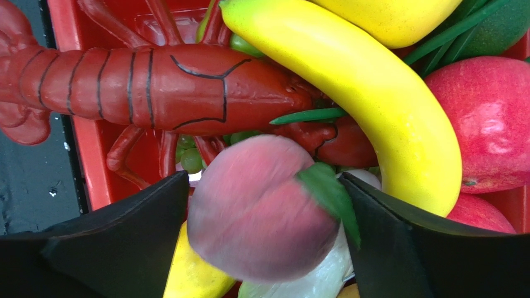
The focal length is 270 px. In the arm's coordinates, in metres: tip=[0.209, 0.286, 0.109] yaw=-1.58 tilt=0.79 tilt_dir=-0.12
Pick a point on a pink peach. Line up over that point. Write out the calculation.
Pink peach: pixel (261, 211)
Going straight down, the gripper lands at: (260, 178)
Error right in the image: about -0.003 m
Error up in the image: about -0.007 m
Image right, in the arm's axes = (cos(yaw), sin(yaw)) = (cos(-1.58), sin(-1.58)) = (-0.009, -1.000)
Image up, in the arm's axes = (-sin(yaw), cos(yaw)) = (1.000, -0.009)
Move = error right * image right + error up * image up = -0.003 * (-0.009, -1.000) + (-0.007) * (1.000, -0.009) = (-0.007, 0.003) m
Goal = tip + move = (0.209, 0.286) + (-0.007, 0.003) = (0.202, 0.289) m
Distance to move = sqrt((-0.007)^2 + 0.003^2) = 0.008 m
Lined up already (within 0.02 m)? 0.008 < 0.02, so yes
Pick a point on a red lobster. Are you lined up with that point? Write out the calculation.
Red lobster: pixel (155, 87)
Going straight down, the gripper lands at: (260, 178)
Error right in the image: about -0.051 m
Error up in the image: about 0.049 m
Image right, in the arm's axes = (cos(yaw), sin(yaw)) = (cos(-1.58), sin(-1.58)) = (-0.009, -1.000)
Image up, in the arm's axes = (-sin(yaw), cos(yaw)) = (1.000, -0.009)
Move = error right * image right + error up * image up = -0.051 * (-0.009, -1.000) + 0.049 * (1.000, -0.009) = (0.049, 0.051) m
Goal = tip + move = (0.209, 0.286) + (0.049, 0.051) = (0.258, 0.337) m
Distance to move = sqrt(0.049^2 + 0.051^2) = 0.071 m
Lined up (within 0.02 m)? 0.071 >= 0.02, so no
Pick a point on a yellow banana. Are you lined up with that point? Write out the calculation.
Yellow banana: pixel (367, 93)
Going straight down, the gripper lands at: (260, 178)
Error right in the image: about 0.047 m
Error up in the image: about 0.044 m
Image right, in the arm's axes = (cos(yaw), sin(yaw)) = (cos(-1.58), sin(-1.58)) = (-0.009, -1.000)
Image up, in the arm's axes = (-sin(yaw), cos(yaw)) = (1.000, -0.009)
Move = error right * image right + error up * image up = 0.047 * (-0.009, -1.000) + 0.044 * (1.000, -0.009) = (0.044, -0.047) m
Goal = tip + move = (0.209, 0.286) + (0.044, -0.047) = (0.253, 0.239) m
Distance to move = sqrt(0.044^2 + (-0.047)^2) = 0.064 m
Lined up (within 0.02 m)? 0.064 >= 0.02, so no
